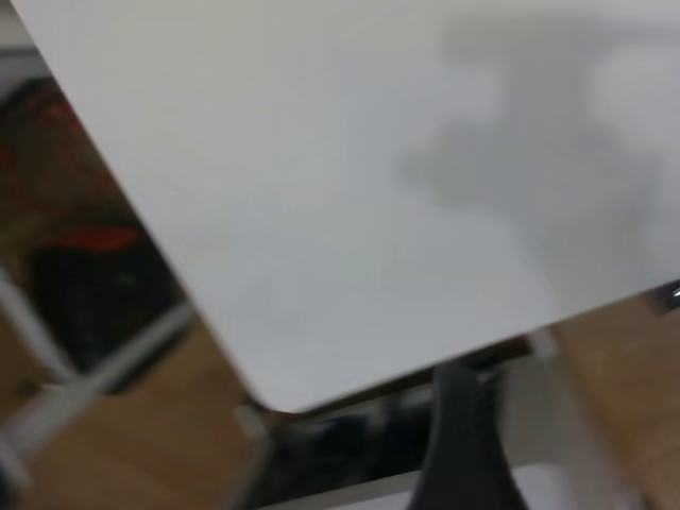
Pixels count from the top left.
<question>Under 4.1 m from the camera, the point at (198, 406)?</question>
<answer>Yes.</answer>
<question>Next, the distance between the point at (27, 124) and the point at (548, 88). (Unit: m) Number only.</question>
<answer>1.91</answer>
<question>When you look at this picture and think about how far things are from the camera, which would you say is nearer, the point at (7, 225) or the point at (528, 224)?</question>
<answer>point at (528, 224)</answer>
